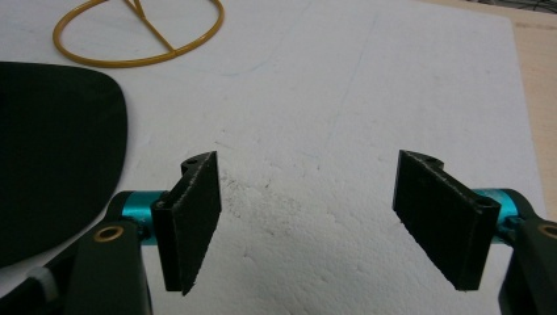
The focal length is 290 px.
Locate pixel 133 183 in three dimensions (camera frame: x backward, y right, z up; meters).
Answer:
(-0.162, -0.082, -0.014)

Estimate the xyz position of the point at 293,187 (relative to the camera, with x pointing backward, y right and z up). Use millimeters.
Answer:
(-162, 9, -16)

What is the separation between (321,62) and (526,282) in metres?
0.207

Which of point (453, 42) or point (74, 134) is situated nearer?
point (74, 134)

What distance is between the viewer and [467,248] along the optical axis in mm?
69

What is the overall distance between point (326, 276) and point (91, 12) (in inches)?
12.89

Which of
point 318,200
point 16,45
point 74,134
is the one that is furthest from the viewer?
point 16,45

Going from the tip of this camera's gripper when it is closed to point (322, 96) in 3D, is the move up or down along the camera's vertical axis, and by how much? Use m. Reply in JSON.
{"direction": "up", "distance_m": 0.054}

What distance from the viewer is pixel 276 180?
0.539 feet

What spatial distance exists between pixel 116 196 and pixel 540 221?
0.107 m

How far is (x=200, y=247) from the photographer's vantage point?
8.2cm

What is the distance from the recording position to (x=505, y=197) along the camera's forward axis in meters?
0.075

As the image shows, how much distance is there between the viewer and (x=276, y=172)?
16.8cm

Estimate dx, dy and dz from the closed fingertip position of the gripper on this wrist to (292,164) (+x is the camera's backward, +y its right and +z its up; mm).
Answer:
(-59, 0, 4)

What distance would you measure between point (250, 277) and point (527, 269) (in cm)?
10.2

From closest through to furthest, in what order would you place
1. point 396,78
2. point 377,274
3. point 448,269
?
point 448,269
point 377,274
point 396,78

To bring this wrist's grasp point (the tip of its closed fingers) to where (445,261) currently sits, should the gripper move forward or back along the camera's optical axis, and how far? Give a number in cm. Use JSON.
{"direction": "back", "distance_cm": 3.6}

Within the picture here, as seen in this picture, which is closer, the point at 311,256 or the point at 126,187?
the point at 311,256

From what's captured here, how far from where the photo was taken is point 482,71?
0.232m

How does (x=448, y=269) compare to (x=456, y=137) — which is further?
(x=456, y=137)

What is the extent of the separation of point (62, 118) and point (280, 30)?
19.0 centimetres

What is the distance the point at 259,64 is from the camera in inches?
9.18

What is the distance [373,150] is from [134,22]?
25.2 centimetres

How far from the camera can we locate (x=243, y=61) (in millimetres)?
236

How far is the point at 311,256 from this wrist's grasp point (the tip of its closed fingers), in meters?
0.047

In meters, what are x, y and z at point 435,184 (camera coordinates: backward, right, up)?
(-0.079, 0.044, -0.007)

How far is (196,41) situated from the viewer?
24.6cm
